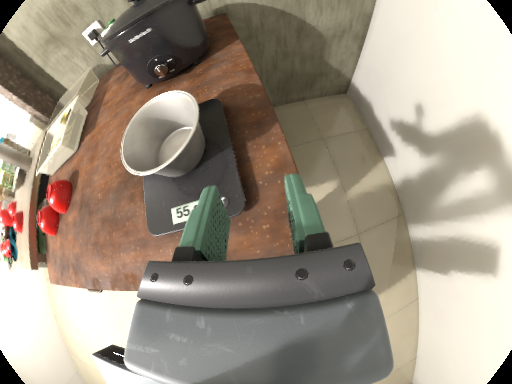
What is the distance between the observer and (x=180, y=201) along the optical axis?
0.840ft

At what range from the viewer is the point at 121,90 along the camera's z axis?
40.0cm

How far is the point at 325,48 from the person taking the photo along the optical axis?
0.698 meters

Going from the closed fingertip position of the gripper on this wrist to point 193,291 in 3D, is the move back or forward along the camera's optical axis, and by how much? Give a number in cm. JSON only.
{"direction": "back", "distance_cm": 7.3}

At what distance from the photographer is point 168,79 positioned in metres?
0.363

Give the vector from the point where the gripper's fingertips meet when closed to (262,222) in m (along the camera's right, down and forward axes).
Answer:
(0.010, 0.036, 0.120)

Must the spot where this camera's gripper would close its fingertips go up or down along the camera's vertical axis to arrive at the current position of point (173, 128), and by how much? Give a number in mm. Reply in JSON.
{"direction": "up", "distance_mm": 117}

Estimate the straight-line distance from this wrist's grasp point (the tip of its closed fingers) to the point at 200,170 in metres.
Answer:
0.160

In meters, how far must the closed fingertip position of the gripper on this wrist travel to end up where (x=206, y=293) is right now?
0.082

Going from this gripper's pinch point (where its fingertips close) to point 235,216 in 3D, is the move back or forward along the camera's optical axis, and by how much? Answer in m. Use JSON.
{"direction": "forward", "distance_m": 0.111}

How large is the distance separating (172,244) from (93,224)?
247mm

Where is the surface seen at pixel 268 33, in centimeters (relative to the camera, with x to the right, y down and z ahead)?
(5.6, -70.6, 58.8)

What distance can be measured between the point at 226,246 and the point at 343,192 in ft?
3.178

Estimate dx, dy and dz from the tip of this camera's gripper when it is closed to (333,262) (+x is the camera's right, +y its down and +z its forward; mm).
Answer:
(29, 19, -73)

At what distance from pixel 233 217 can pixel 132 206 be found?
8.06 inches

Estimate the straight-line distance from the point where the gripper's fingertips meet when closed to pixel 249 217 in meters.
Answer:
0.128

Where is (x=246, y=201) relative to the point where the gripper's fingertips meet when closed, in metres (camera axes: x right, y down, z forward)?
(-0.013, 0.008, 0.130)

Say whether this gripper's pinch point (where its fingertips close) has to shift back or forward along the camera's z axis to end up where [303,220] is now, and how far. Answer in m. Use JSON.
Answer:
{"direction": "back", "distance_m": 0.048}

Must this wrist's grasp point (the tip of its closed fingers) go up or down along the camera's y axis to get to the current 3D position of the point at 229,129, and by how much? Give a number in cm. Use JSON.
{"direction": "up", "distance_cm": 11.3}

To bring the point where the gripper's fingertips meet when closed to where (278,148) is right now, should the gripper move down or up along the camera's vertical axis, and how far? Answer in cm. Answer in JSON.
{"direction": "up", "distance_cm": 7.4}
